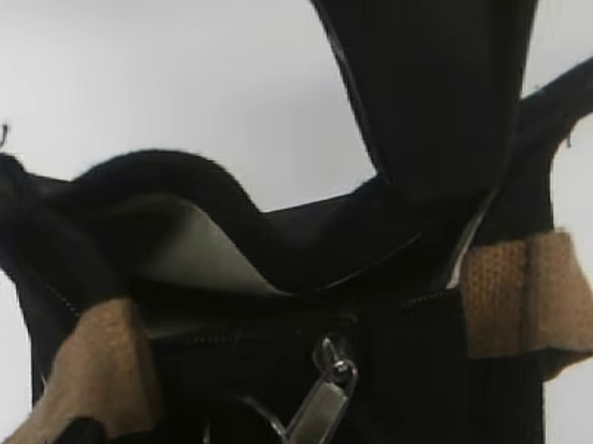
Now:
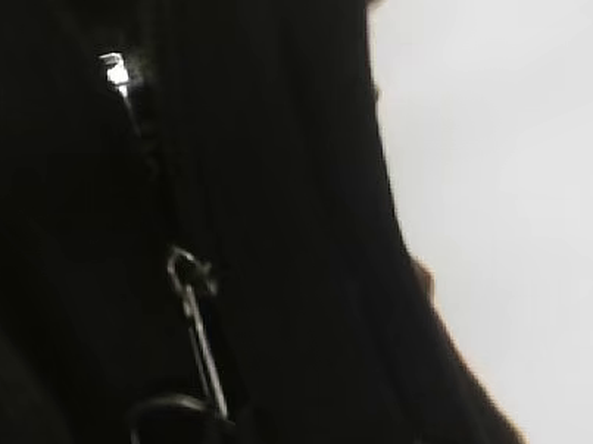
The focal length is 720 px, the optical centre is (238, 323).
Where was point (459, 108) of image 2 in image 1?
[583, 404]
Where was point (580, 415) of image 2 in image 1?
out of view
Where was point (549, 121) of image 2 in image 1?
out of view
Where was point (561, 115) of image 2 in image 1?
out of view
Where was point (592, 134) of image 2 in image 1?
out of view
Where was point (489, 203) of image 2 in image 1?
out of view
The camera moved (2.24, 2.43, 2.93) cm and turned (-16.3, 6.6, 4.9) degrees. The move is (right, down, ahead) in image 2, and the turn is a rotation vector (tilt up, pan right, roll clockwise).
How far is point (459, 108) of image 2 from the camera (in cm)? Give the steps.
In image 1: (583, 404)
Lens distortion: small
Corrected for the turn = (583, 404) rotated by (16.3, -6.6, -4.9) degrees = (486, 173)
Shift in y = 173 − 108 = 65 px
Pixels from centre = 173 − 323 = -150 px
Depth = (focal length × move down − pixels from centre × move ahead) ÷ shift = (720 × 2.43 − (-150) × 2.93) ÷ 65 = (1749.6 − (-439.5)) ÷ 65 = 2189.1 ÷ 65 = 33.7 cm
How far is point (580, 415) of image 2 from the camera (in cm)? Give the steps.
In image 1: out of view, so can't triangulate
Estimated depth ≈ 36.4 cm
